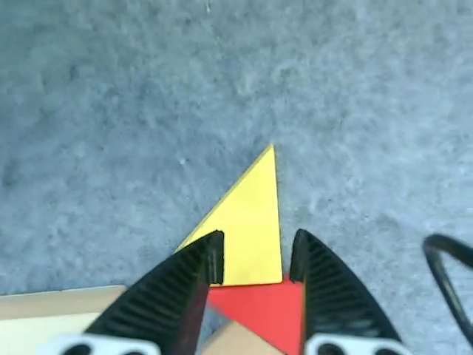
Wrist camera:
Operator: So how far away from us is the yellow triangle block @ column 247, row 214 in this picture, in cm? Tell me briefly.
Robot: Approximately 15.4 centimetres.
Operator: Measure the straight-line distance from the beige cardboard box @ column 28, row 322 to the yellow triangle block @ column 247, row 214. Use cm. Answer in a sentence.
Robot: It comes to 13.8 centimetres.
